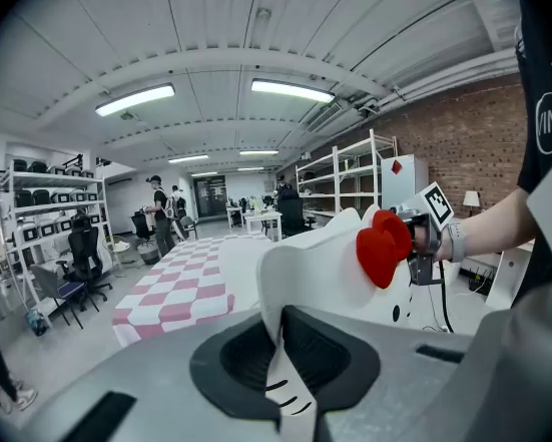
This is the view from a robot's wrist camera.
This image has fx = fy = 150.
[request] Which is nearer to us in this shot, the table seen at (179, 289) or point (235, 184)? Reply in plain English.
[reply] For the table seen at (179, 289) versus point (235, 184), closer to the camera is the table seen at (179, 289).
